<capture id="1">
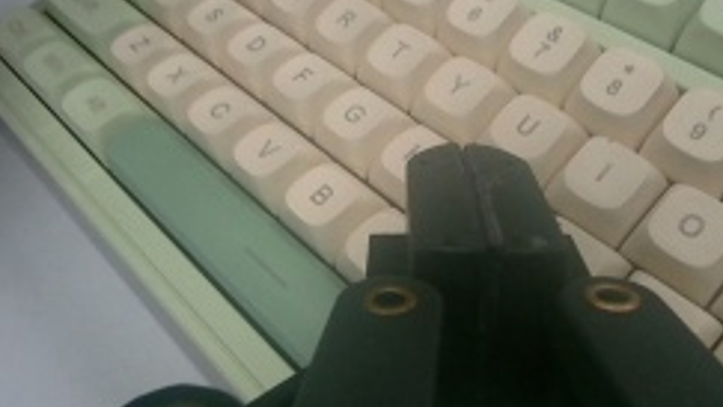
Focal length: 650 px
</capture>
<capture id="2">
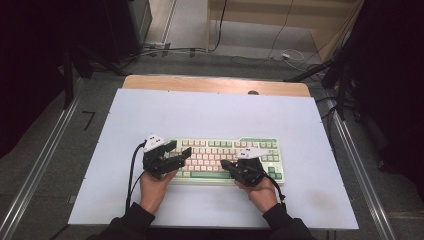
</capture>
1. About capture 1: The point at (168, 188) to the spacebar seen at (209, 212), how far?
Best guess: 14 millimetres.
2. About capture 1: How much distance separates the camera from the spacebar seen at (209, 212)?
143 millimetres.
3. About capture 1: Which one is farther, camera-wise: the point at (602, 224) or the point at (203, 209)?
I think the point at (203, 209).
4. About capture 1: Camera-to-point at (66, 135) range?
The camera is 174 millimetres from the point at (66, 135).
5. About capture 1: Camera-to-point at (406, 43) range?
It's about 151 millimetres away.
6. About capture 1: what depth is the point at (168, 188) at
That's 151 millimetres.
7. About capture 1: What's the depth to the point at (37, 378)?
Close to 164 millimetres.
